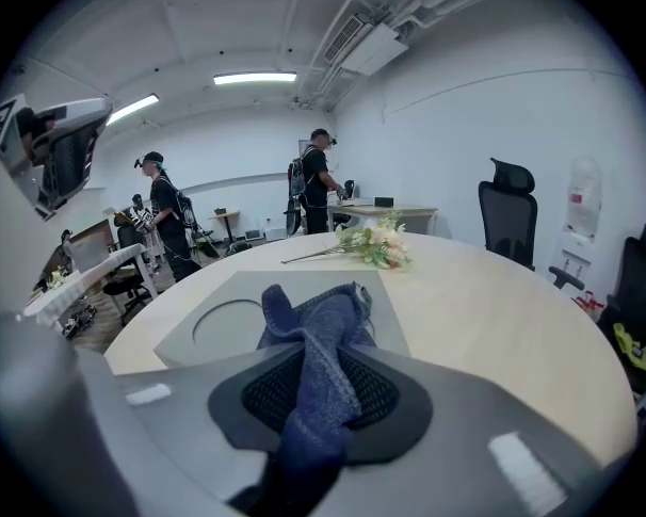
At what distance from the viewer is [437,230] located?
5.773ft

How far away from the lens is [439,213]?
1692 millimetres

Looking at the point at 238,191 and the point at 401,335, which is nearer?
the point at 401,335

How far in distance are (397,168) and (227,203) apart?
363.2cm

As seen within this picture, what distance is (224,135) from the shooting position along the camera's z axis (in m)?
2.775

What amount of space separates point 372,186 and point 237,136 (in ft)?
10.451

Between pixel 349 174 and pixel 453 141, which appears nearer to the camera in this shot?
pixel 453 141

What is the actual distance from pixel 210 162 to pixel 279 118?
1.893m

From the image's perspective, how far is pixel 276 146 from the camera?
329.5cm

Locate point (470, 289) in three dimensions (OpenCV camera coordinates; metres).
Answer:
(0.284, 0.058, 0.242)

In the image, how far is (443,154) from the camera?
1.417 m

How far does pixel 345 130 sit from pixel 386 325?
4.122 metres

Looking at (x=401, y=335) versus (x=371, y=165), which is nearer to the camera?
(x=401, y=335)

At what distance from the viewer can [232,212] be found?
3310mm

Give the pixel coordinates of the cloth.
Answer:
(316, 333)

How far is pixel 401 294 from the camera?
0.260 m

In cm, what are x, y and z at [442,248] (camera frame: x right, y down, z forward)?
(38.3, -3.2, 44.6)

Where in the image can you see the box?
(231, 309)

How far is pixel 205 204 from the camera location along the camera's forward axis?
3.224 m
